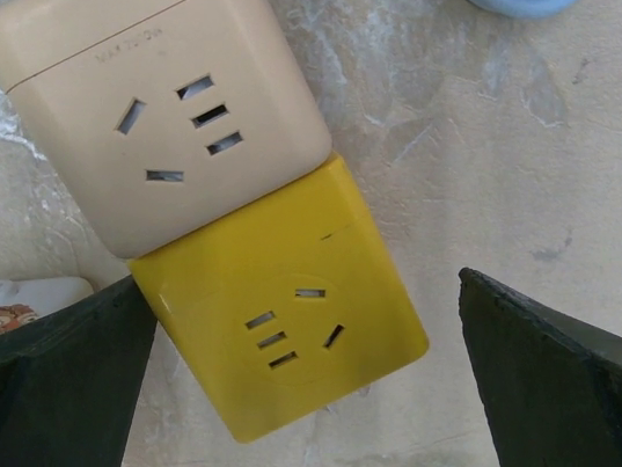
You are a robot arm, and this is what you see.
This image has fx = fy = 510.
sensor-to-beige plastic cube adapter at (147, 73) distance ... 101 mm.
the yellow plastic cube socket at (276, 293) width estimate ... 55 mm.
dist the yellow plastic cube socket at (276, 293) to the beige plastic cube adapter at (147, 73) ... 57 mm.
